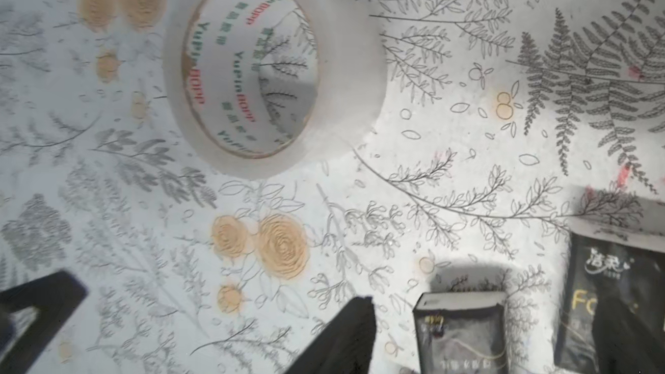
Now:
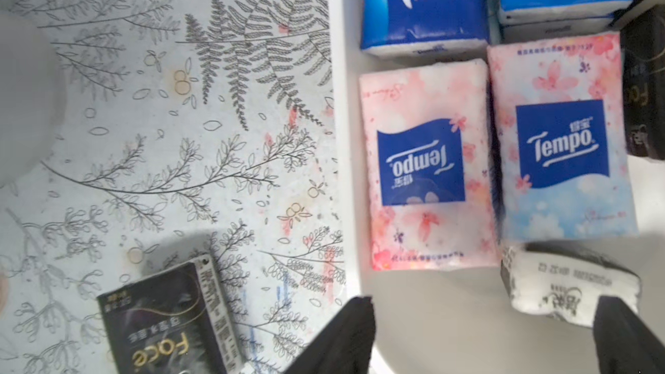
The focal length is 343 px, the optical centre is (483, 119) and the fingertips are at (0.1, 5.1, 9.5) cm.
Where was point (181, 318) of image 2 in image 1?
[492, 362]
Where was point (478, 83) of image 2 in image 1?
out of view
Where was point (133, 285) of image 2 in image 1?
[447, 311]
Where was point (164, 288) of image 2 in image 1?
[480, 327]
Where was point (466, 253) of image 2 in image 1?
out of view
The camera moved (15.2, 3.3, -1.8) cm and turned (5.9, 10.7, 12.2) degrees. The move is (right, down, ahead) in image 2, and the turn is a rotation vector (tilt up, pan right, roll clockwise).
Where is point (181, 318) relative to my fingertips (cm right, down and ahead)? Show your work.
Match in image 1: (492, 362)
Lens distortion: small
Corrected for the turn = (492, 362) rotated by (-5.9, -10.7, -12.2) degrees = (486, 417)
Shift in x = 486 - 181 = 305 px
Pixels from centre = 486 - 483 = 3 px
Depth = (focal length · move right - pixels from centre · move ahead) / shift = (343 · 15.2 - 3 · (-1.8)) / 305 = (5213.6 - (-5.4)) / 305 = 5219 / 305 = 17.1 cm
Right of the camera ≈ -15.1 cm
Down from the camera ≈ 9.3 cm
From the fingertips = (right, down, depth) - fingertips = (-15.1, 9.3, 17.1) - (0.1, 5.1, 9.5) = (-15.2, 4.2, 7.6) cm
Would closing now pinch that exact spot? no
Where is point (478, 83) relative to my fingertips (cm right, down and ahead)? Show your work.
Match in image 1: out of view, so can't triangulate
Depth by eye ≈ 12.9 cm
Right of the camera = (x - centre x) · depth / focal length = (478 - 483) · 12.9 / 343 = -0.2 cm
Down from the camera = (y - centre y) · depth / focal length = (83 - 119) · 12.9 / 343 = -1.4 cm
From the fingertips = (right, down, depth) - fingertips = (-0.2, -1.4, 12.9) - (0.1, 5.1, 9.5) = (-0.3, -6.5, 3.4) cm
Would closing now pinch that exact spot? no
